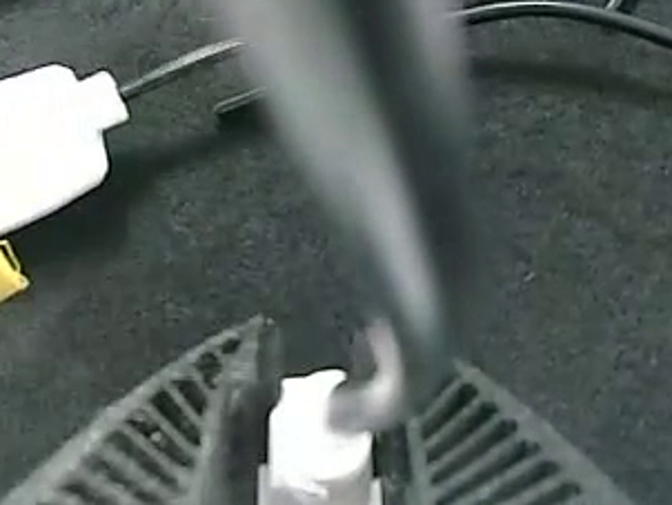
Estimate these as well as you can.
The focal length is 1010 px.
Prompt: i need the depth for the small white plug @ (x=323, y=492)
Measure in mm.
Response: 120 millimeters.

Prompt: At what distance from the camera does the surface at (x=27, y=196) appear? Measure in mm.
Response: 192 millimeters.

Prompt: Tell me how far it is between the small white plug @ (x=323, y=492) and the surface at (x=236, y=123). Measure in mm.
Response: 110 millimeters.

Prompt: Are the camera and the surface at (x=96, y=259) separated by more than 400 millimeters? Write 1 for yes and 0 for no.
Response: 0

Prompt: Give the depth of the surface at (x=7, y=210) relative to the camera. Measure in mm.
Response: 191 millimeters.

